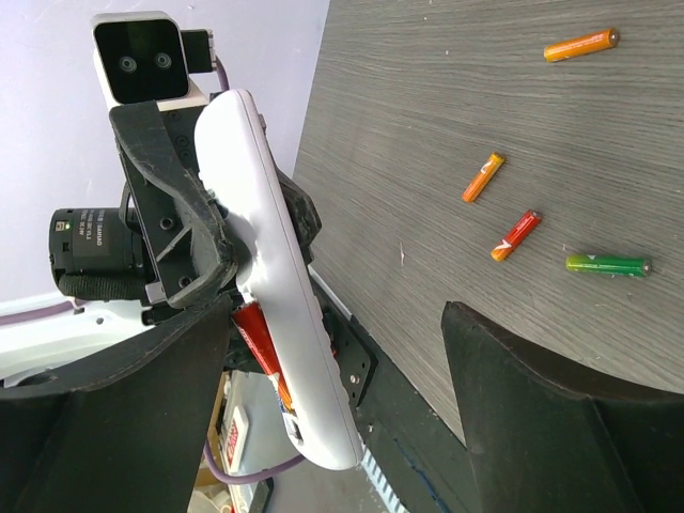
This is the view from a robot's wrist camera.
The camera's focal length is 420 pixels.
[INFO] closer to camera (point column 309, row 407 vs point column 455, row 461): Point column 309, row 407.
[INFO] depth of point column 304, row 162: 62.5cm.
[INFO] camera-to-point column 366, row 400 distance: 44.8cm.
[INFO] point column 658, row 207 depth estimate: 21.9cm.
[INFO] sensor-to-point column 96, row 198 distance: 61.0cm.
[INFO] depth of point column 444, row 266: 35.8cm.
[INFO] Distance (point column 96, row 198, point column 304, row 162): 30.9cm.
